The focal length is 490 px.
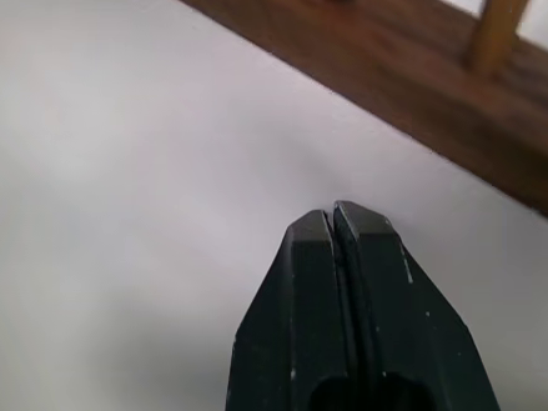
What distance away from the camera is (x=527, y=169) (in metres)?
0.098

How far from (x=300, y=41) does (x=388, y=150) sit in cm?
3.5

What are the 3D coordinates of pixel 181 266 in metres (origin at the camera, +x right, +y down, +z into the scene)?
(-0.020, 0.013, 0.109)

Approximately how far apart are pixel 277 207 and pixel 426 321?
54 millimetres

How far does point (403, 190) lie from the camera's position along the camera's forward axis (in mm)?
110

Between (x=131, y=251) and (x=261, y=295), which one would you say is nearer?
(x=261, y=295)

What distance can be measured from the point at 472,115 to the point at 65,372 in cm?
9.9

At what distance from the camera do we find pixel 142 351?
0.102 metres

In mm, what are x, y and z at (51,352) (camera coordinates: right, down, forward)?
(-46, 31, 104)

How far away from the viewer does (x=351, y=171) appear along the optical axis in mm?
114

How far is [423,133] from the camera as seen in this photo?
0.371 feet

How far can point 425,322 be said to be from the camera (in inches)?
2.51

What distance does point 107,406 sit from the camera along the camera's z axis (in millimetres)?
98

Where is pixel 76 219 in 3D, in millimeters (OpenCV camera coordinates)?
(-47, 3, 117)

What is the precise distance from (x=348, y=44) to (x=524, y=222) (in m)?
0.055

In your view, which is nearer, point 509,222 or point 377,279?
point 377,279

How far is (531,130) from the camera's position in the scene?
9.4 cm

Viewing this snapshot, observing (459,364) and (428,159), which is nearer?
(459,364)

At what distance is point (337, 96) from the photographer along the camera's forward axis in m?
0.124

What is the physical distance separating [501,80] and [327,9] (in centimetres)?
4.3
